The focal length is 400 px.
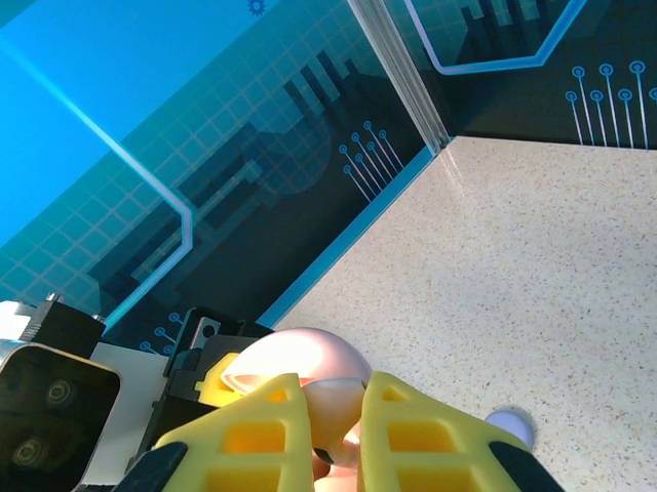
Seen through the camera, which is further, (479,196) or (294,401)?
(479,196)

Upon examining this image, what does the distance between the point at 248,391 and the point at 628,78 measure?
24.73 inches

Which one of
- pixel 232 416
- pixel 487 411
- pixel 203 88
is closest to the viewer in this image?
pixel 232 416

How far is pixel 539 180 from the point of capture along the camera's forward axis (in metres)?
0.634

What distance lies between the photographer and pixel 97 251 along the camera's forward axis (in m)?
0.661

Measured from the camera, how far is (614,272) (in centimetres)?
47.0

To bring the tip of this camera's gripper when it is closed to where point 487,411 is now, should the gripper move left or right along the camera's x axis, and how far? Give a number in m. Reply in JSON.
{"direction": "right", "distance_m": 0.175}

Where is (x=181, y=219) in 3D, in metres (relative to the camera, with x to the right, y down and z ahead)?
(-0.264, -0.054, 0.711)

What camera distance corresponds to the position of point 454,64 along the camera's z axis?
72.2 centimetres

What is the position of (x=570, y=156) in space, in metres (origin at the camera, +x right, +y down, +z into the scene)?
(0.381, -0.149, 0.632)

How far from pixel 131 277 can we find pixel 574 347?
0.670 metres

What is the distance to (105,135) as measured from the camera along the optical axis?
2.035 ft

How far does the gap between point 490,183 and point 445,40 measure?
26.4 centimetres

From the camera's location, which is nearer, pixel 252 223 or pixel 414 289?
pixel 414 289

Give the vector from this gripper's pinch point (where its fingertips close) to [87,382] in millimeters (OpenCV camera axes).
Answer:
(-85, 11, 44)

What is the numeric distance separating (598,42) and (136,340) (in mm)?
852

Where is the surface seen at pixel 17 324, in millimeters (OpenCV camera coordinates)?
(-114, 27, 146)

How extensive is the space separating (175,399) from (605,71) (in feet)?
2.100

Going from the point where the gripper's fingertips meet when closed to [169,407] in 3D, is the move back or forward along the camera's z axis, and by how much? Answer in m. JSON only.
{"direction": "forward", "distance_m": 0.064}

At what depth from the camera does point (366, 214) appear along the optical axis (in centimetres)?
86.4

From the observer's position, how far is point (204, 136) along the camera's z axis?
0.690 meters

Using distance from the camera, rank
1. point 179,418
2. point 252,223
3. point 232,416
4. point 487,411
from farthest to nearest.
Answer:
point 252,223 → point 487,411 → point 179,418 → point 232,416

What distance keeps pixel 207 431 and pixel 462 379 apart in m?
0.477

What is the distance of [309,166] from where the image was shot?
79.8 cm

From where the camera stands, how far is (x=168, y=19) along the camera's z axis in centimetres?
61.6

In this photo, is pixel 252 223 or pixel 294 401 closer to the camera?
pixel 294 401

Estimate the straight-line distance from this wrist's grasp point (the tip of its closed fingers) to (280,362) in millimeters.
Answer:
19
